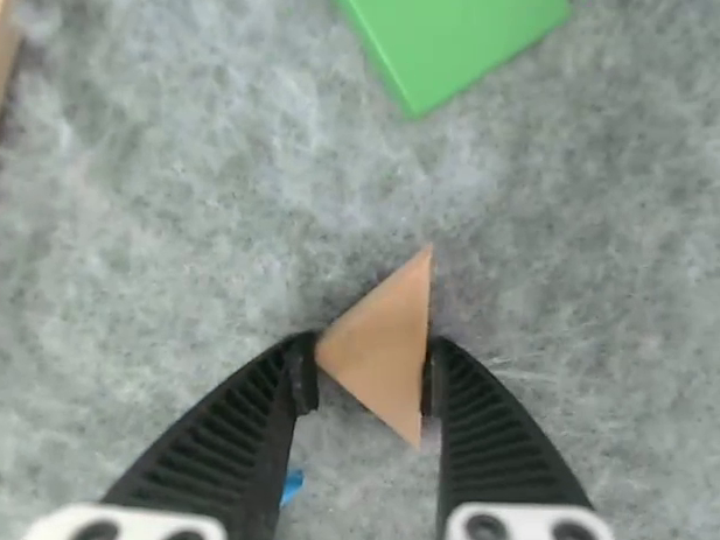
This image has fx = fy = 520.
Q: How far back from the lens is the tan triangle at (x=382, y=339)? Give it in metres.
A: 0.110 m.
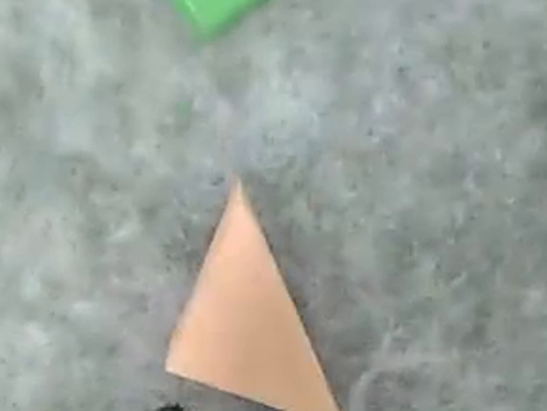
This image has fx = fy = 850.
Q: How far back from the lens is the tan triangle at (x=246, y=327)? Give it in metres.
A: 0.153 m.
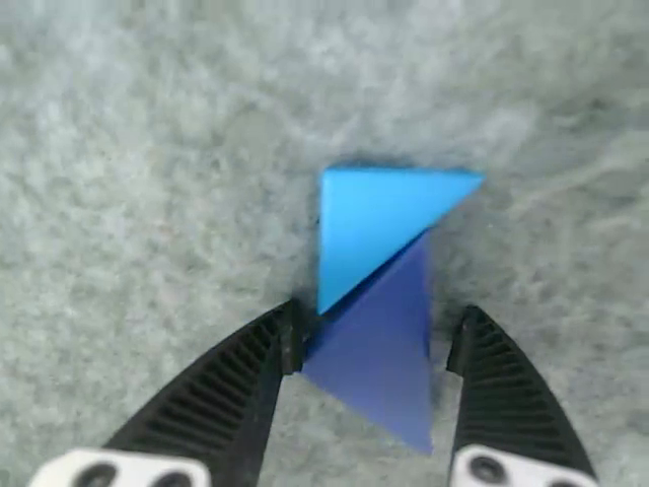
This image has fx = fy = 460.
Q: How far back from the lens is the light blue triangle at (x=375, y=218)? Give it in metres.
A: 0.102 m.
